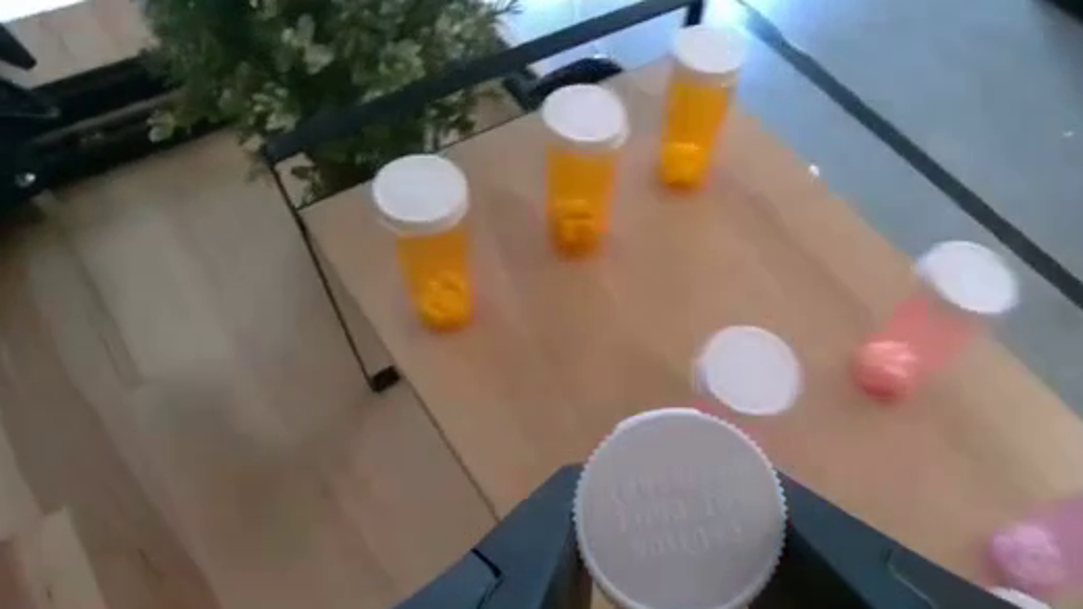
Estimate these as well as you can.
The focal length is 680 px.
[request] Range to the white-capped light pink medicine bottle located at (680,516)? Use centimetres.
[reply] about 8.1 cm
[request] Does the white-capped light pink medicine bottle located at (680,516) measure less than 6 cm from side to side? Yes or no?
[reply] yes
